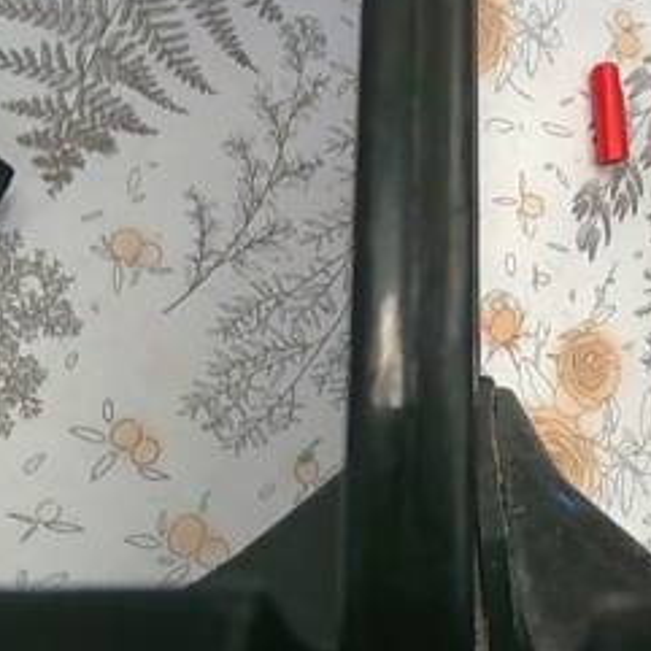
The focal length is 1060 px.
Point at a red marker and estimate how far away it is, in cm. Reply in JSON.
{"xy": [603, 79], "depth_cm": 42.3}
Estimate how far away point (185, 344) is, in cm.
34.1
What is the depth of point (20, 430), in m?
0.32
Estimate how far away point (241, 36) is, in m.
0.37
